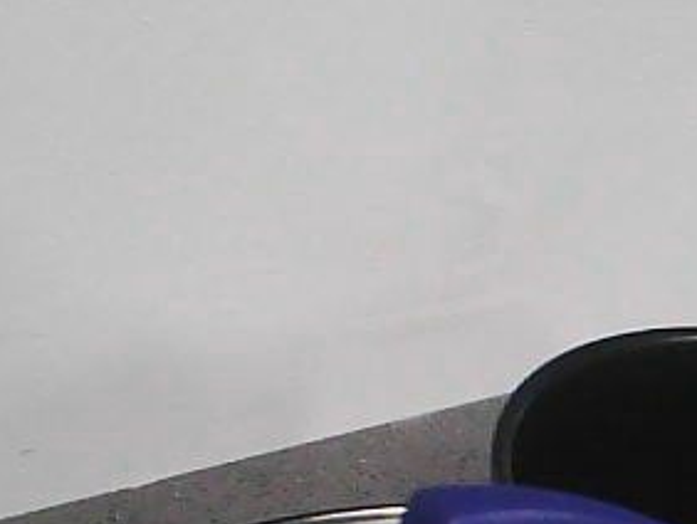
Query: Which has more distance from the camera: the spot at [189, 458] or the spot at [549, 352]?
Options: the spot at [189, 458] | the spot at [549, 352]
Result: the spot at [549, 352]
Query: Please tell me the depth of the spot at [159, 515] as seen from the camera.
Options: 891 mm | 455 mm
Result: 455 mm
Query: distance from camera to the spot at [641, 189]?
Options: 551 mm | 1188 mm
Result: 551 mm
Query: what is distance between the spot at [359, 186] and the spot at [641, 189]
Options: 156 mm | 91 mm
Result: 156 mm
